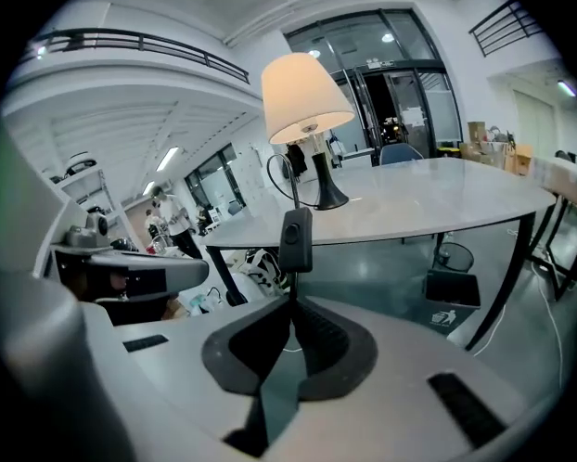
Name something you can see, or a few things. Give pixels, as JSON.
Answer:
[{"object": "dark box", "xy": [452, 291]}, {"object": "inline switch", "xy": [296, 238]}]

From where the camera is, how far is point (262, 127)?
2971 millimetres

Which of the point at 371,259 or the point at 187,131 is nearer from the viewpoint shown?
the point at 371,259

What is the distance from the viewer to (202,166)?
4.227m

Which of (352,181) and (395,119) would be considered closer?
(352,181)

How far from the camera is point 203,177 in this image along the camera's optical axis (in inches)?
172.63

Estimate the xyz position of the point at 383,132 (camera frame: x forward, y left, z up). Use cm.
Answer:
(231.3, -206.1, 215.5)

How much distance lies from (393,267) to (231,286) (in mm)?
1080

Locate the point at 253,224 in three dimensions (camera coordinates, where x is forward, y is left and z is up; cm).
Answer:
(43.4, 10.9, 1.9)

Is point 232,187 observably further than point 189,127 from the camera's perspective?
Yes

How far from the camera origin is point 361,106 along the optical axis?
2162 millimetres

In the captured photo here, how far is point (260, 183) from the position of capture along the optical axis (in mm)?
3435

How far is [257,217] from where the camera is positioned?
1.641 ft

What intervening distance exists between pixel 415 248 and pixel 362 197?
1.077m

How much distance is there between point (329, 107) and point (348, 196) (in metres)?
0.233

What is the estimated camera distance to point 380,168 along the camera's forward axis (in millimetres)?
577

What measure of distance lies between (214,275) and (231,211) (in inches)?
91.20

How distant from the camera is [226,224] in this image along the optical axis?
575mm
